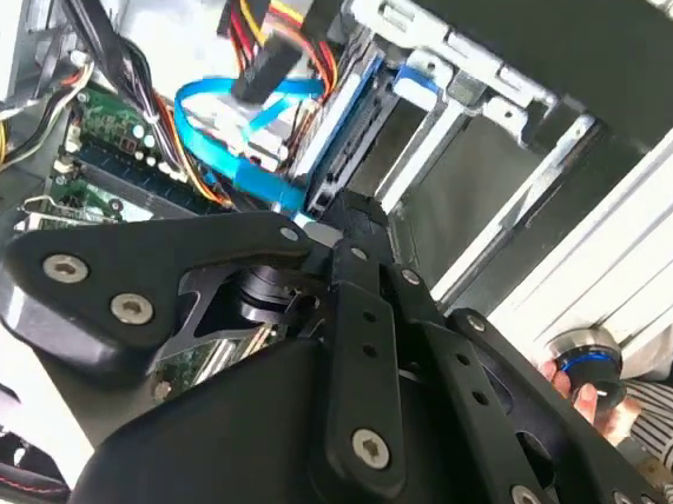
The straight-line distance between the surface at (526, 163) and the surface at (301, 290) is 149 mm.
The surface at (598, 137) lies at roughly 169 mm from the camera.
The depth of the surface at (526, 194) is 188 mm.
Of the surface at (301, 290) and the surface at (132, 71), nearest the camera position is the surface at (301, 290).
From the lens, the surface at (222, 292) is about 108 mm away.
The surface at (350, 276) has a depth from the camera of 111 mm.
